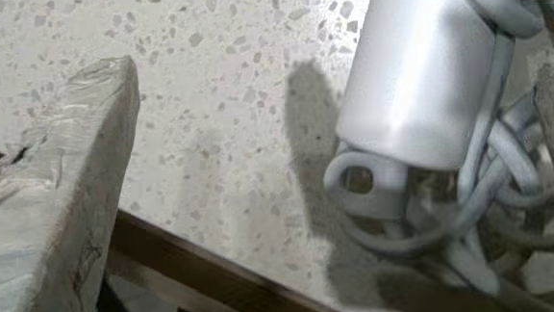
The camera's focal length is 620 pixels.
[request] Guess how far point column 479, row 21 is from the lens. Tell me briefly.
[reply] 5.5in, roughly.
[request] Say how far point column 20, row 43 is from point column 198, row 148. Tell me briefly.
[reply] Somewhere around 3.3in.
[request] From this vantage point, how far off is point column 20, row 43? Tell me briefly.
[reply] 9.5in.
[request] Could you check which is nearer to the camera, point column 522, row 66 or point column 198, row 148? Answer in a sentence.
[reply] It's point column 522, row 66.
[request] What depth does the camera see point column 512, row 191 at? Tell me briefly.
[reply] Depth: 6.5in.
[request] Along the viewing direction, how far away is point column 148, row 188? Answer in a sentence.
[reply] Its depth is about 9.2in.
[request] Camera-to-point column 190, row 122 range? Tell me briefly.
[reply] 8.9in or so.
